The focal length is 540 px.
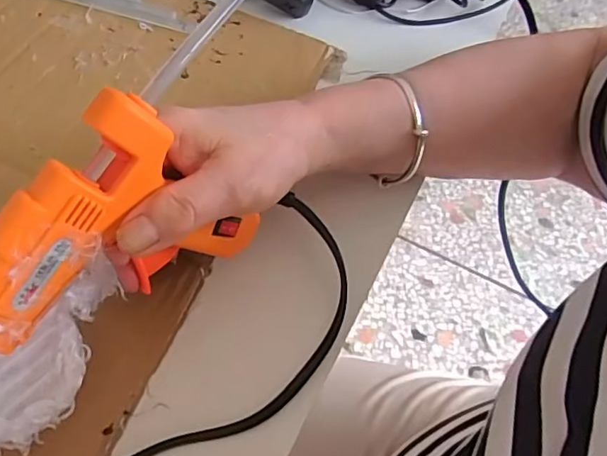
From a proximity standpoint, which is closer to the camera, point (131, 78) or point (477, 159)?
point (477, 159)

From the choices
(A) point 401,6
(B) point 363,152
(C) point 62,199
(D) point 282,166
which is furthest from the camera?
(A) point 401,6

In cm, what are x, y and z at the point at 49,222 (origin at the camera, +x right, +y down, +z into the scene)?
(-9.5, -0.2, 19.2)

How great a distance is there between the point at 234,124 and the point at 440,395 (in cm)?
32.2

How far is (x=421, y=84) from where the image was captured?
0.30m

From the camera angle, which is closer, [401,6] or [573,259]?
[401,6]

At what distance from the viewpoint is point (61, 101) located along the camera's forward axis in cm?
32.9

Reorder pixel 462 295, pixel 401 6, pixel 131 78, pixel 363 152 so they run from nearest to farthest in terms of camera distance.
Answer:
pixel 363 152 < pixel 131 78 < pixel 401 6 < pixel 462 295

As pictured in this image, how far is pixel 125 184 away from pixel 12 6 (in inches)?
10.47

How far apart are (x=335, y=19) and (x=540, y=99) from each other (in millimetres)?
164

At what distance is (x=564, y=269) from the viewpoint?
4.085 feet

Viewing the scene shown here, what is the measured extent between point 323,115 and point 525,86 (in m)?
0.12

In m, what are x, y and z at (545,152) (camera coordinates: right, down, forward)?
(0.134, -0.046, 0.326)

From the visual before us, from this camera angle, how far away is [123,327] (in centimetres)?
26.7

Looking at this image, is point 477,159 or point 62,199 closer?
point 62,199

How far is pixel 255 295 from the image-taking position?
302mm

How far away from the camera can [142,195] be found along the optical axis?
0.712ft

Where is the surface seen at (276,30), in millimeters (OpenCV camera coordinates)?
(-21, -148, 384)

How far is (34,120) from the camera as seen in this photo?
32.1cm

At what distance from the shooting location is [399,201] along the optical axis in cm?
32.2

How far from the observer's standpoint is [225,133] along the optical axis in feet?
0.78

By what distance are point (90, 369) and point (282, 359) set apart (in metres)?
0.09

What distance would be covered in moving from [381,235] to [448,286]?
0.91 metres
